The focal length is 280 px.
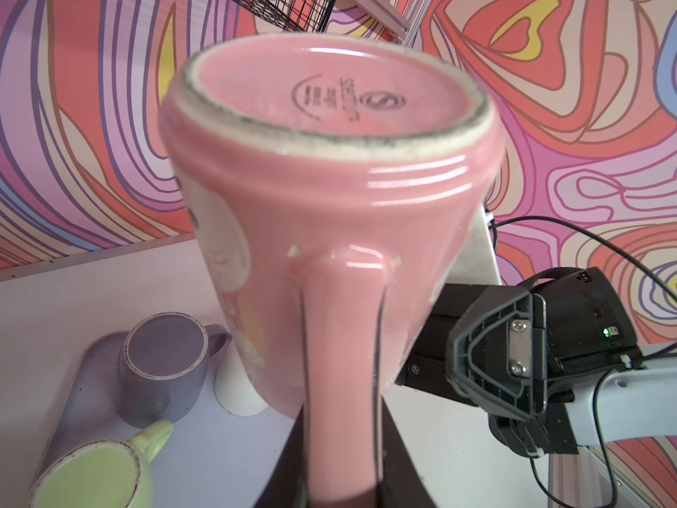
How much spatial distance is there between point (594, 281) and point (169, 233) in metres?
0.600

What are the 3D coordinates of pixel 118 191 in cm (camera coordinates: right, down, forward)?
(-32.9, -8.7, 42.8)

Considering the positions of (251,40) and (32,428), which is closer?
(251,40)

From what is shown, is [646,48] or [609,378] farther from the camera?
[646,48]

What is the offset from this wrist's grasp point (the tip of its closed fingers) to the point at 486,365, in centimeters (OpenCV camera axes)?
(8.1, 0.7, 6.1)

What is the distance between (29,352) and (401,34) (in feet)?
2.538

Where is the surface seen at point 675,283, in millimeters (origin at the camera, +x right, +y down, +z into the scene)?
(563, 46, 465)

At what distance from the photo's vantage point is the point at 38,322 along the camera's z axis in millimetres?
337

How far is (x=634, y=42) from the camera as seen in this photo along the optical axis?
1.417ft

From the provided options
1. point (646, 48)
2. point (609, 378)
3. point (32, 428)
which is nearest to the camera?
point (609, 378)

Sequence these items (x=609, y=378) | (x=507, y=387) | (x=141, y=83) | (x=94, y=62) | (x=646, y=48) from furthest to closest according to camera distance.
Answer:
(x=646, y=48) → (x=141, y=83) → (x=94, y=62) → (x=609, y=378) → (x=507, y=387)

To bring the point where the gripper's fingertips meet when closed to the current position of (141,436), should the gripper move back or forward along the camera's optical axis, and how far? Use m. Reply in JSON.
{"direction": "forward", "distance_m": 0.133}

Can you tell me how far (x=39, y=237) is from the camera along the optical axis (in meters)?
0.389

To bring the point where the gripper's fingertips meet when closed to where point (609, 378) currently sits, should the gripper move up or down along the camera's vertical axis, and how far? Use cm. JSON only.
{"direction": "down", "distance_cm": 4.3}

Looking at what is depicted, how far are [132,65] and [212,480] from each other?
1.506ft

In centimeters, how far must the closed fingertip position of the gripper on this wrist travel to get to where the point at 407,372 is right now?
11.7

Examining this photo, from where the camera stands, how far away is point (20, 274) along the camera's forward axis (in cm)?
37.8

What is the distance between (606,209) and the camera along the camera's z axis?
494 millimetres

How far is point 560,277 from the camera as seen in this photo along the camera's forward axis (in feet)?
0.748

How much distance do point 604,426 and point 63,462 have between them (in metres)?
0.403

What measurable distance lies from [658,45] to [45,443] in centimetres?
89.9

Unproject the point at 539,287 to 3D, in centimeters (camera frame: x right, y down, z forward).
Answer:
(16.3, 2.5, 22.7)

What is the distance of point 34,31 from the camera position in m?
0.283

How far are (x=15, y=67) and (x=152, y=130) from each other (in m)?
0.136

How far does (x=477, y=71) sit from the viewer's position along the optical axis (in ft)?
1.857

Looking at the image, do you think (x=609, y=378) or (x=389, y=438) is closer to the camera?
(x=389, y=438)

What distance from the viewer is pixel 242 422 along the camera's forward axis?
1.152ft
